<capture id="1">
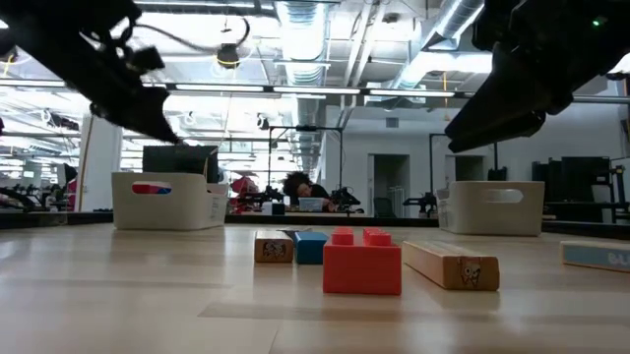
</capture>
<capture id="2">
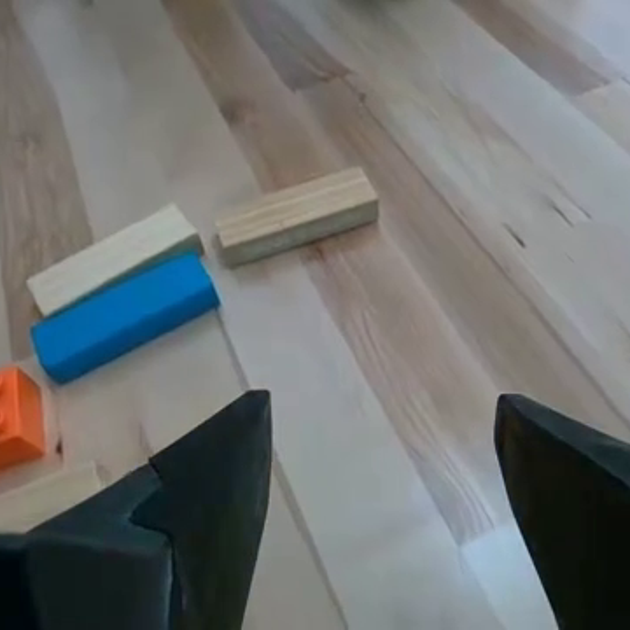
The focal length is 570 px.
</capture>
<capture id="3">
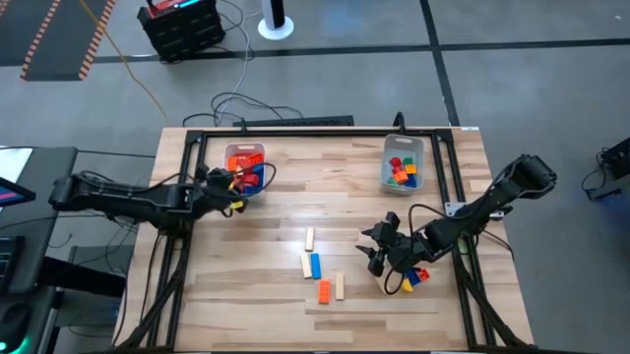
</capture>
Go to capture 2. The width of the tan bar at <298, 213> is 1.1 inches.
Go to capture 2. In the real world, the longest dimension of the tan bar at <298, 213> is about 3.0 inches.
